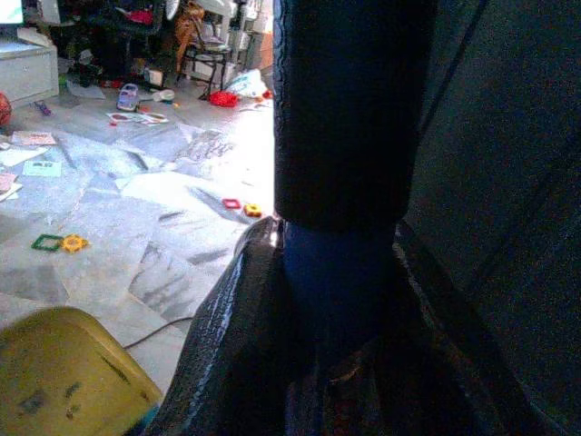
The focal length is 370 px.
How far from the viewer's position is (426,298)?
6.2 cm

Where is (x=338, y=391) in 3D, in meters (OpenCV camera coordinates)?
(0.009, 0.035, 0.072)

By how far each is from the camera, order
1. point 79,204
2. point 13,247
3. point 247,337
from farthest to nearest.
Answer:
point 79,204
point 13,247
point 247,337

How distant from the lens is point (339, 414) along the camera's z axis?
73 mm

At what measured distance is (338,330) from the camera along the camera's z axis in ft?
0.221

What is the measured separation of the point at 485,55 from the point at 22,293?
1069mm

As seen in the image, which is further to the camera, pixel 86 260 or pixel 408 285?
pixel 86 260

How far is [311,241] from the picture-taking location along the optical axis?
0.203 ft

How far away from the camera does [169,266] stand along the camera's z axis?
1111mm

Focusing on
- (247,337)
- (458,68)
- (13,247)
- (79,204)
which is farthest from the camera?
(79,204)

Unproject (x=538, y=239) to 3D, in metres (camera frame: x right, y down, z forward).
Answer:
(0.205, 0.020, 0.304)

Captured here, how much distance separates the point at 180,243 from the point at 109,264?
0.744ft

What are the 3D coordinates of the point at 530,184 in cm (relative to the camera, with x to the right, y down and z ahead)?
(19.9, -2.5, 30.4)

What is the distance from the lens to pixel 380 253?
63 mm

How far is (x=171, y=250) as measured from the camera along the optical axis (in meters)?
1.169

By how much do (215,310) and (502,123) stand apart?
333mm

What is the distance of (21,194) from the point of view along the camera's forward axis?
3.968 ft

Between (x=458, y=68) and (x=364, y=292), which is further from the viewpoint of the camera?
(x=458, y=68)

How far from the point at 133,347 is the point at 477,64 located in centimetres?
87.9

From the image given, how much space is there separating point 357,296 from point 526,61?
32.1 centimetres

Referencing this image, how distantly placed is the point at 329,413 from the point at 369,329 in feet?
0.065

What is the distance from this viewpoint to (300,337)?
6.9cm

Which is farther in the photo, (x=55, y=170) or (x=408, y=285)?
(x=55, y=170)
